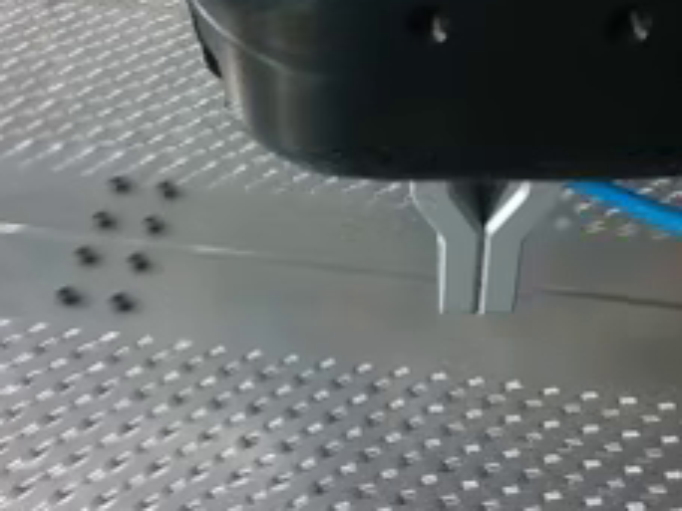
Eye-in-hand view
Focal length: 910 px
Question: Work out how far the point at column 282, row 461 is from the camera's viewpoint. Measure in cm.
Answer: 45.4 cm

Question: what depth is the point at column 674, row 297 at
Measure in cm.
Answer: 51.4 cm

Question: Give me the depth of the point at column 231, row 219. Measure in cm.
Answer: 56.1 cm

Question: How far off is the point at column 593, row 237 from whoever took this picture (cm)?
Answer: 54.5 cm

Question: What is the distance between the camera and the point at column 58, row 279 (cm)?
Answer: 53.3 cm

